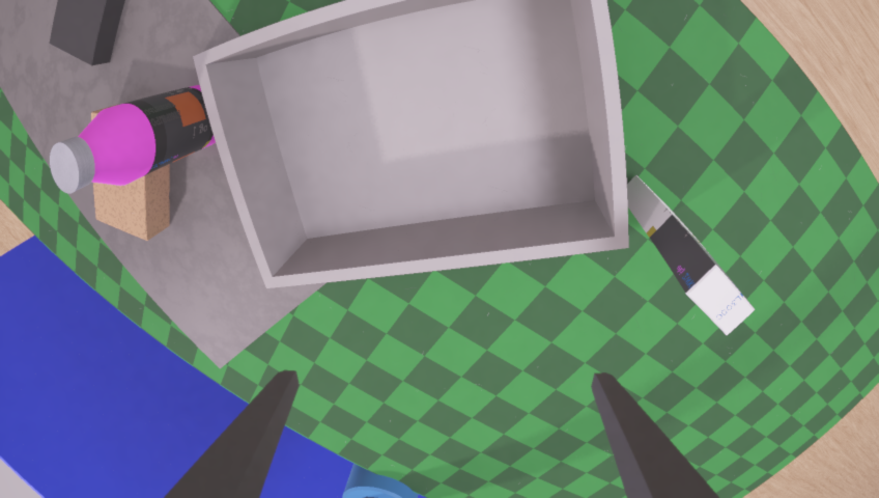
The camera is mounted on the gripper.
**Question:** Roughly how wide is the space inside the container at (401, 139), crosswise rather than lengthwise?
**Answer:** 0.143 m

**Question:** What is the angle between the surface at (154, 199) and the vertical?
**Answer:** 0 degrees

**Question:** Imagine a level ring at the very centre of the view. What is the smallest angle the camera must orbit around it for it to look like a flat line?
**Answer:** 63 degrees

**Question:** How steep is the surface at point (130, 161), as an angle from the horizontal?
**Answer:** 66 degrees

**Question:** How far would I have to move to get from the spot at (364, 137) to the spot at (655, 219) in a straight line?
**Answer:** 0.194 m

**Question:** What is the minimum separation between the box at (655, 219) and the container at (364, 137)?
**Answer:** 0.011 m

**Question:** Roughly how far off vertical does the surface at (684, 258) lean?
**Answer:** 0 degrees

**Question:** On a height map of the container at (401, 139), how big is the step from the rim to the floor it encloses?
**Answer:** 0.062 m

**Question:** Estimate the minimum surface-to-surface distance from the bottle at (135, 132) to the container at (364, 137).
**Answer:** 0.035 m

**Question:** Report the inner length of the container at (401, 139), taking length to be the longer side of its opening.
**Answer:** 0.215 m

